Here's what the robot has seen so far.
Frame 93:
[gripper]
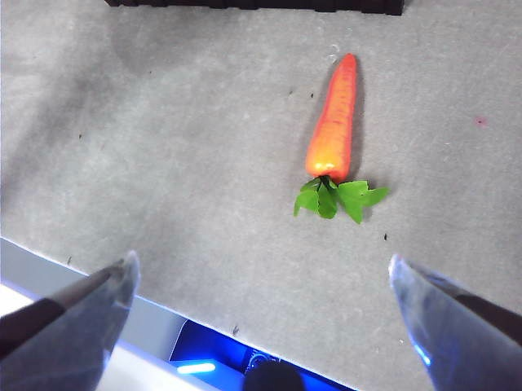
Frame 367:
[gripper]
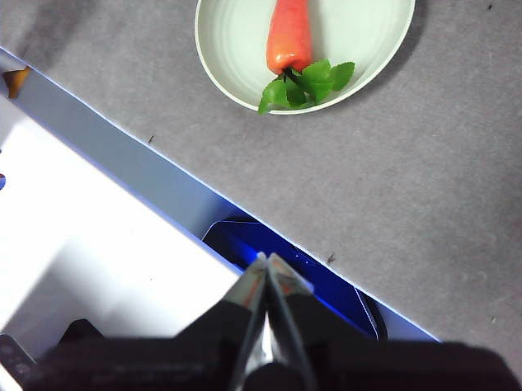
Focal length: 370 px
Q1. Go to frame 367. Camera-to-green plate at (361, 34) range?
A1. It's roughly 332 mm from the lens.

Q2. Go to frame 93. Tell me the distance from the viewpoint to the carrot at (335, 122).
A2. It's roughly 341 mm from the lens.

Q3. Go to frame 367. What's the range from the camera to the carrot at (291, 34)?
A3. Around 313 mm.

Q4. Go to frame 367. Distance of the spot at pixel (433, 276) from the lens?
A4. That's 291 mm.

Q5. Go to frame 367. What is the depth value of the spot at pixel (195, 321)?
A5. The spot at pixel (195, 321) sits about 86 mm away.

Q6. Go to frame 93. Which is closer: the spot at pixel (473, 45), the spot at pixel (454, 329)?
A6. That would be the spot at pixel (454, 329).

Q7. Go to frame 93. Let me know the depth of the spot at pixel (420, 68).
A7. Looks like 362 mm.

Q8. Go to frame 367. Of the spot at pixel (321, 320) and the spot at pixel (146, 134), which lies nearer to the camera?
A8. The spot at pixel (321, 320) is nearer.

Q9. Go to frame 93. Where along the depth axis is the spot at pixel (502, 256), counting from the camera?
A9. Estimated at 298 mm.

